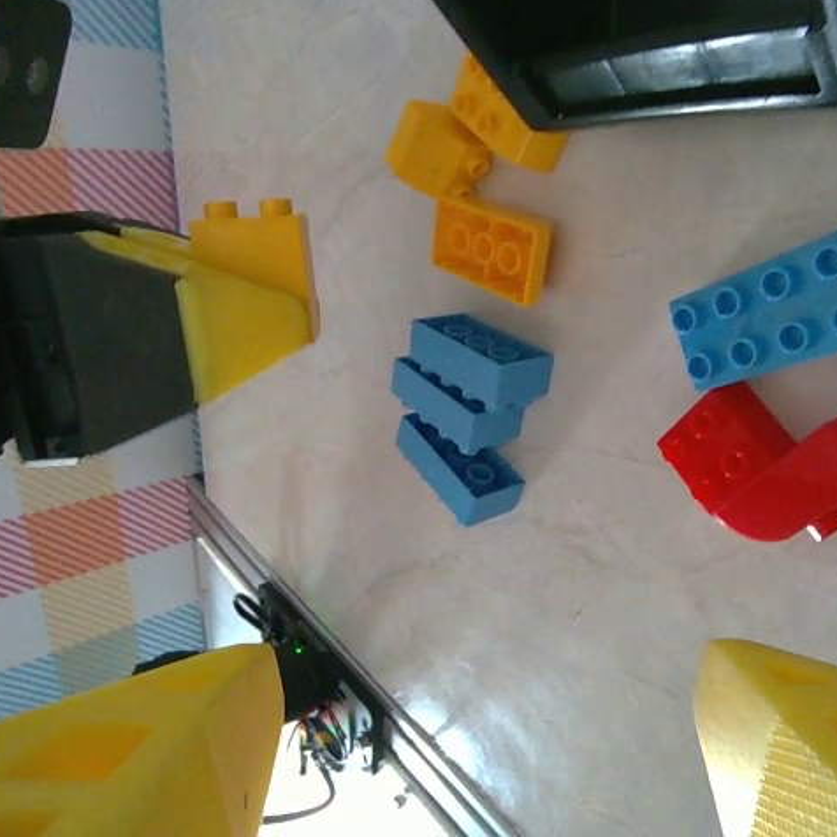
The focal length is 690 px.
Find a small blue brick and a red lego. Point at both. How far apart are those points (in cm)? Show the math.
Small blue brick: at (832, 296), depth ≈ 18.8 cm
Red lego: at (825, 480), depth ≈ 18.6 cm
Offset in the image plane ≈ 5.1 cm
Depth offset = 18.8 - 18.6 = 0.2 cm
Distance = √(offset in the image plane² + depth offset²) = √(5.1² + 0.2²) = 5.1 cm
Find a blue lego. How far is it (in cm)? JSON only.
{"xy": [458, 415], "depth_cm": 31.0}
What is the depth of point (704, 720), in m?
0.09
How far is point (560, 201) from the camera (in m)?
0.28
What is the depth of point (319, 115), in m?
0.41
